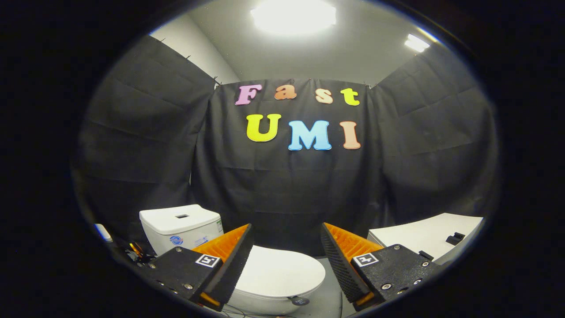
[request] the spot at (256, 210) or the tank seen at (181, 225) nearer to camera
Reply in plain English.
[reply] The tank seen at (181, 225), I think.
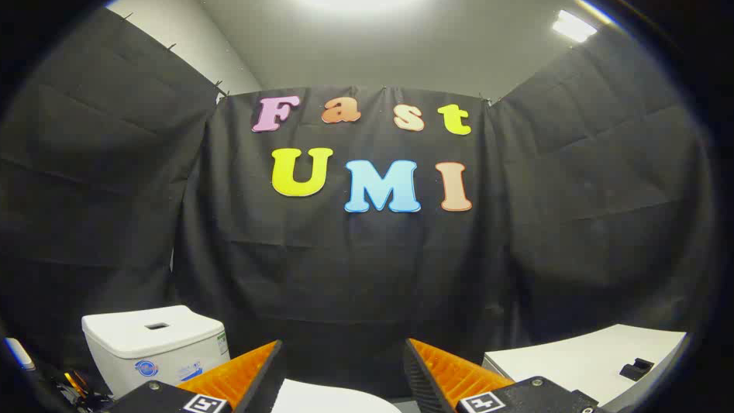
[request] the black cloth wall seen at (336, 281) or the spot at (267, 73) nearer to camera
Reply in plain English.
[reply] The black cloth wall seen at (336, 281), I think.
